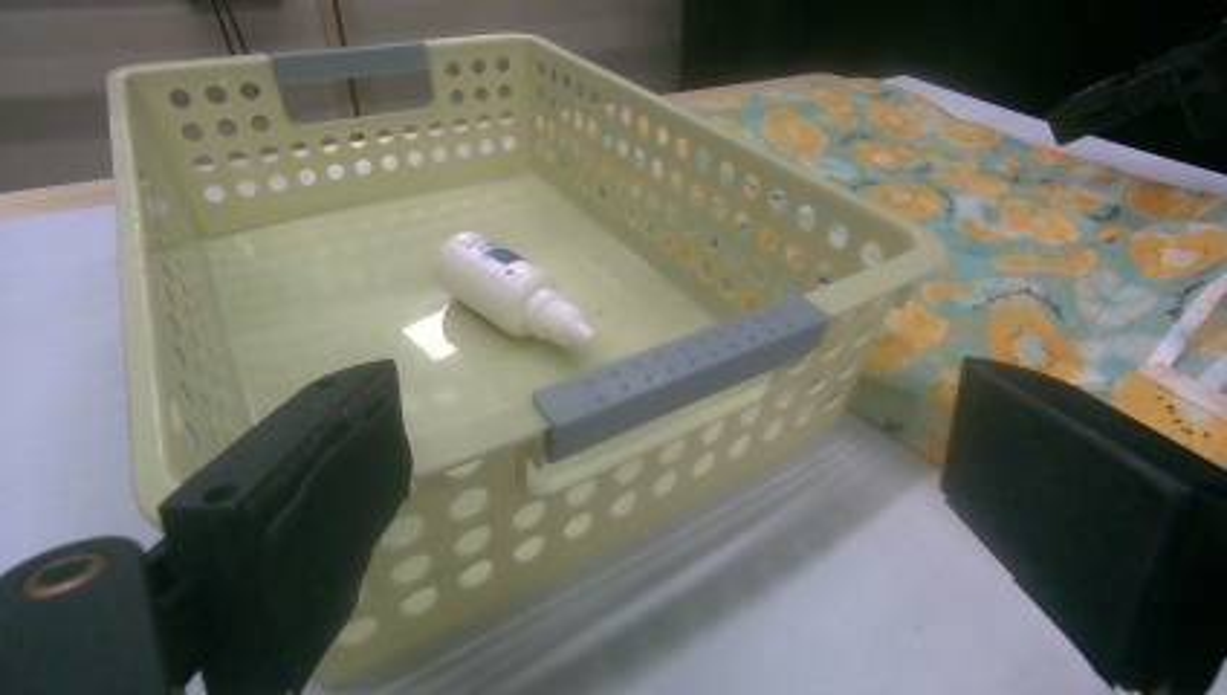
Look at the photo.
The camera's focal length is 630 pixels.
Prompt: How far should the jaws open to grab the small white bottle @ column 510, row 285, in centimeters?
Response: 3.1 centimeters

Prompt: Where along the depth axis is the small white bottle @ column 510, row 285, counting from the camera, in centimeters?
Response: 25.8 centimeters

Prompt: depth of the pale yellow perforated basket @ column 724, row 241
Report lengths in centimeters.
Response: 27.2 centimeters

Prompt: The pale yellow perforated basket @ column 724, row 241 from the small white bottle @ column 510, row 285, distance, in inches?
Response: 3.7 inches

